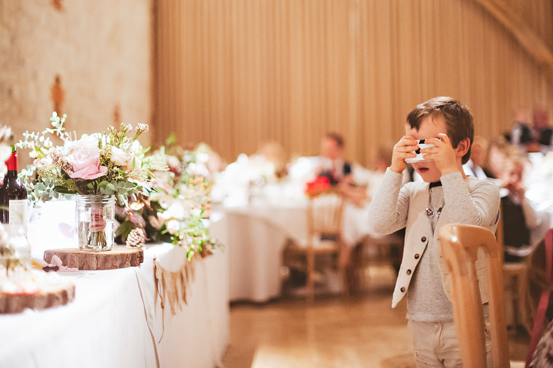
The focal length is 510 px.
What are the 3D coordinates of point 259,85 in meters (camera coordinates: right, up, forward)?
(-0.29, 1.68, 8.62)

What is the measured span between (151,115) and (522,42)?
6.37m

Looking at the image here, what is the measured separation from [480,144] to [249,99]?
4136mm

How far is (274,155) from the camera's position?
6793mm

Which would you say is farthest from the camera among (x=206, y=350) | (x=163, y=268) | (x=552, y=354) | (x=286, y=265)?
(x=286, y=265)

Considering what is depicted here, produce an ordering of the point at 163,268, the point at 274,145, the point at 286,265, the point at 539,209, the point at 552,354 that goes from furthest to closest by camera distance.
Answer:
the point at 274,145 → the point at 286,265 → the point at 539,209 → the point at 163,268 → the point at 552,354

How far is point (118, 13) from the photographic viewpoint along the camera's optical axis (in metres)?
6.64

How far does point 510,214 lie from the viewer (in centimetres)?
372

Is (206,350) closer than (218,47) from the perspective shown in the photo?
Yes

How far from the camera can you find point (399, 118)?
343 inches

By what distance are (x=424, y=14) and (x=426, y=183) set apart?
7883 millimetres

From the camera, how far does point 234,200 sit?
204 inches

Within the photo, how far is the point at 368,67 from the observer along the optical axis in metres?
8.63

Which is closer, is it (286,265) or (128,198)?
(128,198)

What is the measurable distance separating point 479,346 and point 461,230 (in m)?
0.25

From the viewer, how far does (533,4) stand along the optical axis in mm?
8703

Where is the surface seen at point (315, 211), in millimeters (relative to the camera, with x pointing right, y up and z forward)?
(372, -264, 4832)

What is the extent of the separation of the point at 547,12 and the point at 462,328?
925 centimetres

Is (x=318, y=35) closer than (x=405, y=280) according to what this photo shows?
No

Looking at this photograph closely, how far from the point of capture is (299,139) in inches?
338

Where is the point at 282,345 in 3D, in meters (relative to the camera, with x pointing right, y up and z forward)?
(0.04, -1.09, 3.41)

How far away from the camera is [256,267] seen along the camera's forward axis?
4711 mm

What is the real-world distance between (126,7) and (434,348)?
679 centimetres
